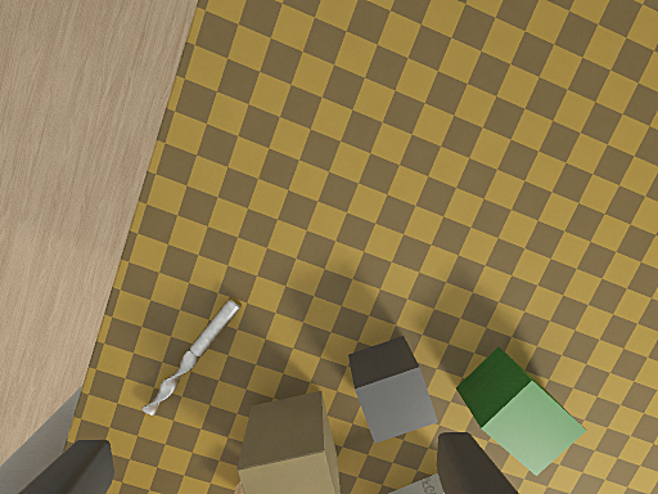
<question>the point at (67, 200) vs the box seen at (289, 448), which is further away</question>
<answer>the point at (67, 200)</answer>
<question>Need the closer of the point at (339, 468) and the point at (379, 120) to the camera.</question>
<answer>the point at (379, 120)</answer>
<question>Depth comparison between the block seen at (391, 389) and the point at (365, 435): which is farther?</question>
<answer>the point at (365, 435)</answer>
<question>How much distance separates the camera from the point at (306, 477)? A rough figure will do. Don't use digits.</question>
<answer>twenty-seven centimetres</answer>
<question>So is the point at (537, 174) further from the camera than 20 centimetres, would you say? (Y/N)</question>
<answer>Y</answer>
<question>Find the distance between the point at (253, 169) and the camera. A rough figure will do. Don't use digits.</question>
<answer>thirty centimetres</answer>
